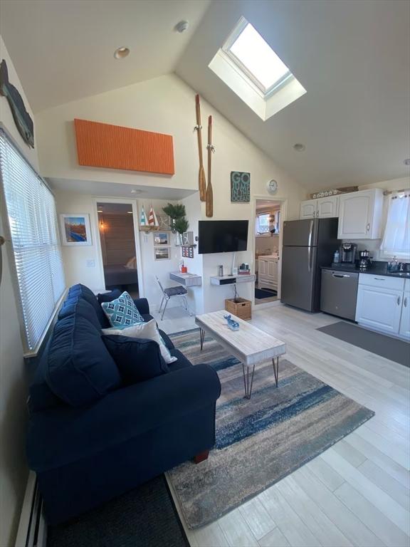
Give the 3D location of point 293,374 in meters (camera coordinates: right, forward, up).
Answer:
(0.95, 2.42, -1.09)

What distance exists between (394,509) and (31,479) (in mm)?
2017

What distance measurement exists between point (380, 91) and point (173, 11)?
2.24 meters

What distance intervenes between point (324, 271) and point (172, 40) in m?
3.88

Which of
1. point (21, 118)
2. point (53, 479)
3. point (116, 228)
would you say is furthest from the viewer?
point (116, 228)

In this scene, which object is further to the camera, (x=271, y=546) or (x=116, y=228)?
(x=116, y=228)

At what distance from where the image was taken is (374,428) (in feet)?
5.74

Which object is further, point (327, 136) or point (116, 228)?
point (116, 228)

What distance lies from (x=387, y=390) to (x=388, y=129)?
9.83ft

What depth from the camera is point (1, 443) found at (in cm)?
103

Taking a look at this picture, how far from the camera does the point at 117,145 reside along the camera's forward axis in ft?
9.60

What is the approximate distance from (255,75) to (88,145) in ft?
8.19

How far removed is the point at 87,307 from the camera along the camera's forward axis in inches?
70.3

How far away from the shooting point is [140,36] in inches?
84.5

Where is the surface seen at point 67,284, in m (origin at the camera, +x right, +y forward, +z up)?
(-2.30, 3.75, -0.18)

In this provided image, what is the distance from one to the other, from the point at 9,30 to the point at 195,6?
5.45 feet

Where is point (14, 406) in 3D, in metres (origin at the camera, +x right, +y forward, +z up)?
(-1.03, 1.22, -0.72)

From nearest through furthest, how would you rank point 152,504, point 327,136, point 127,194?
point 152,504 < point 327,136 < point 127,194

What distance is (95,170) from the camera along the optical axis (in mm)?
2896

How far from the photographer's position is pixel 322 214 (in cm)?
417

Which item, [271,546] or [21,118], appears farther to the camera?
[21,118]

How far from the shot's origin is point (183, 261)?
14.6ft

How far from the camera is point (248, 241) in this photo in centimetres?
421
